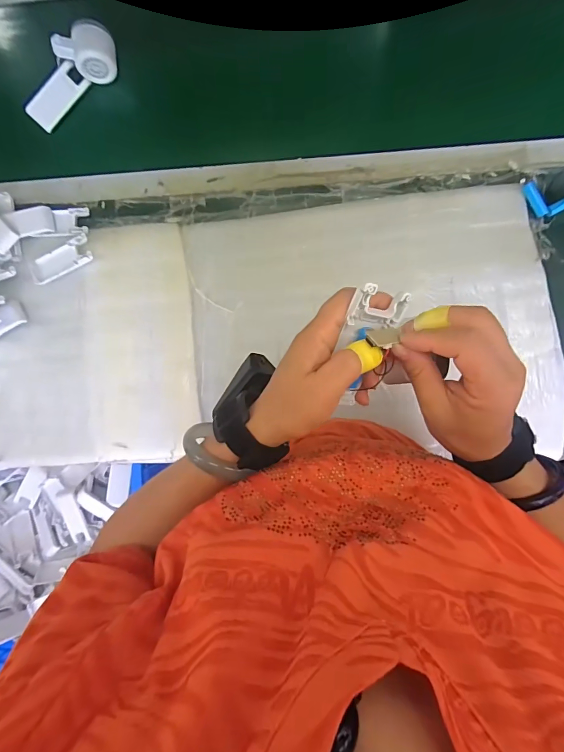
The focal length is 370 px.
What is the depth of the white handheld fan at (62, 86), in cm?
57.8
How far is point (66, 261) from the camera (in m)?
0.557
